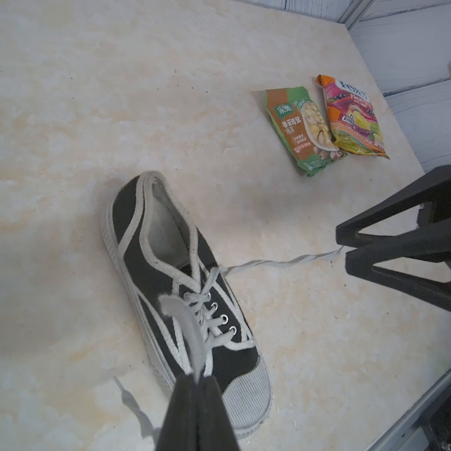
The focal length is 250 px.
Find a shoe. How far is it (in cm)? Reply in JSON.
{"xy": [138, 213], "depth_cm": 22.5}
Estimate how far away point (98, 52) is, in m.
0.324
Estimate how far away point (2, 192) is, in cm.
23.4
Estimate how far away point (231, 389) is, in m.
0.221
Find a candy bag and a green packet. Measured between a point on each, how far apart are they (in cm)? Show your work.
Candy bag: at (351, 115), depth ≈ 44.5 cm
Green packet: at (298, 121), depth ≈ 41.1 cm
Gap across the image ≈ 11.0 cm
Depth gap = 44.5 − 41.1 = 3.4 cm
Total distance = √(gap across the image² + depth gap²) = √(11.0² + 3.4²) = 11.5 cm
